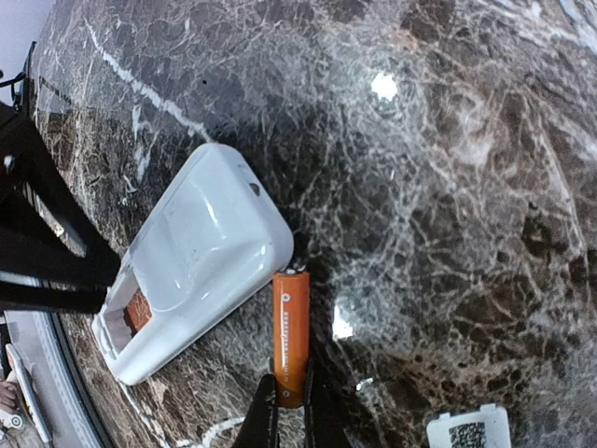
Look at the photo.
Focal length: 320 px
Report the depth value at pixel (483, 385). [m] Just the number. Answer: 0.07
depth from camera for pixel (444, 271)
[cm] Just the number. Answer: 8
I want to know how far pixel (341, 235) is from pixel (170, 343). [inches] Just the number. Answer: 3
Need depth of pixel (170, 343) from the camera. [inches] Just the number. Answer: 4
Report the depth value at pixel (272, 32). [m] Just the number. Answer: 0.10
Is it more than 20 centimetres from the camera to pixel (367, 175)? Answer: no
